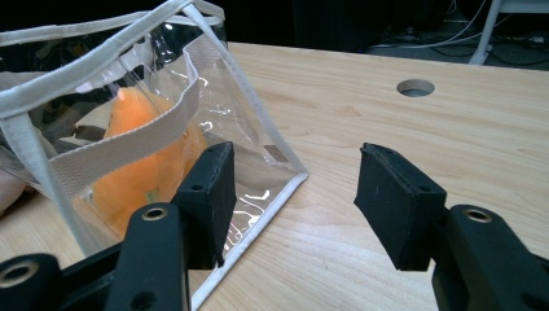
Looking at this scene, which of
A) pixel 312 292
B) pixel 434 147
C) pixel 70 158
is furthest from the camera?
pixel 434 147

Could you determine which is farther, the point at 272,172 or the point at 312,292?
the point at 272,172

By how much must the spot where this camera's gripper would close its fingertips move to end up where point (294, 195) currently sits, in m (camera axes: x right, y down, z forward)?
(0.014, 0.037, 0.195)

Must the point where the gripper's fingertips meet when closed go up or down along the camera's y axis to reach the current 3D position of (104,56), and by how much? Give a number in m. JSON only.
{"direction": "up", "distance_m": 0.065}

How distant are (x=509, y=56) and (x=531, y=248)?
1.798 meters

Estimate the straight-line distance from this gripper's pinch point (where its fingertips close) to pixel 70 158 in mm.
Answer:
117

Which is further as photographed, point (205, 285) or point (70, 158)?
point (205, 285)

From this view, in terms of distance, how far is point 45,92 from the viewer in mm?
130

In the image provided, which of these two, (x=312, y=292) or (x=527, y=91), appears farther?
(x=527, y=91)

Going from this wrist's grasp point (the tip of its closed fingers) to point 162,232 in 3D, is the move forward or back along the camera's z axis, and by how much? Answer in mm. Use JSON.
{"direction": "back", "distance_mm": 49}

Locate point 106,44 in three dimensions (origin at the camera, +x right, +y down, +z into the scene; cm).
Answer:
(-10.3, -6.8, 17.2)

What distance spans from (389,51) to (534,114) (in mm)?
1658

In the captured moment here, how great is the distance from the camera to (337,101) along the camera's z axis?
42.0 centimetres

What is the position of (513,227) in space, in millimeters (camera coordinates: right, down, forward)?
(202, 61, 235)

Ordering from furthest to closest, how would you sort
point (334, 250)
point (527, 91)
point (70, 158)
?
point (527, 91) > point (334, 250) > point (70, 158)

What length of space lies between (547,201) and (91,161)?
353 millimetres

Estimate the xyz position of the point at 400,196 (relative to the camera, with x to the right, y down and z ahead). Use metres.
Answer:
(0.035, 0.011, 0.077)

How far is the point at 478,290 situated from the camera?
52mm

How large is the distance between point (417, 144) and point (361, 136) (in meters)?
0.064

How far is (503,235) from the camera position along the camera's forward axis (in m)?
0.061

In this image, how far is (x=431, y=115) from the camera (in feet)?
1.164

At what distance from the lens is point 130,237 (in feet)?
0.200

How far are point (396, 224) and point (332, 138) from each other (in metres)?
0.289

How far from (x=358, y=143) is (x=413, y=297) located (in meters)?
0.182

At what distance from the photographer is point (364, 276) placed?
0.230 meters

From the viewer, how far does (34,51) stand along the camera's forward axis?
0.280 metres

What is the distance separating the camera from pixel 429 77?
0.418 meters
